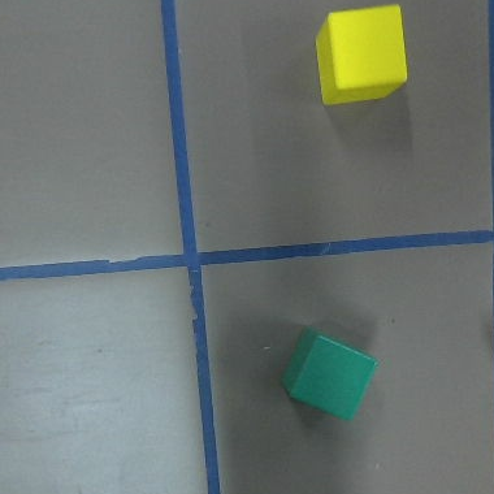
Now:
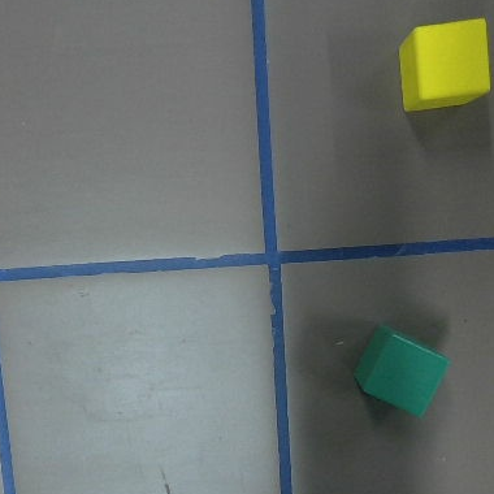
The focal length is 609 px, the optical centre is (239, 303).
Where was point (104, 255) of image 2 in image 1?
[8, 259]
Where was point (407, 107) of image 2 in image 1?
[326, 100]
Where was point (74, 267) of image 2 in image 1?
out of view
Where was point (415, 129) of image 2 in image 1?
[335, 123]
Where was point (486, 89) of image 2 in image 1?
[404, 79]
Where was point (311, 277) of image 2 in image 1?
[233, 279]
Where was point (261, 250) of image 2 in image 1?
[180, 251]
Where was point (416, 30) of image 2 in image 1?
[331, 16]
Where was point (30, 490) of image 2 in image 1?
out of view
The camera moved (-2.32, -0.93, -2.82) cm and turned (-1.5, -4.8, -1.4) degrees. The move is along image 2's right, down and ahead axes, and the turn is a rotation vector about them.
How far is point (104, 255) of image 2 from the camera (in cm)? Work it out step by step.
In image 1: (8, 259)
Lens distortion: small
With the camera's turn undone = (8, 259) rotated by (1.5, 4.8, 1.4) degrees = (66, 239)
Parallax in x = 66 - 104 = -38 px
Pixels from centre = 66 - 239 = -173 px
Depth = (focal length * move right - pixels from centre * move ahead) / parallax = (609 * (-2.32) - (-173) * (-2.82)) / (-38) = (-1412.88 - 487.86) / (-38) = -1900.74 / (-38) = 50.0 cm
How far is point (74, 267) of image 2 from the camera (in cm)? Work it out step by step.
In image 1: out of view, so can't triangulate
Depth by eye: about 50.5 cm
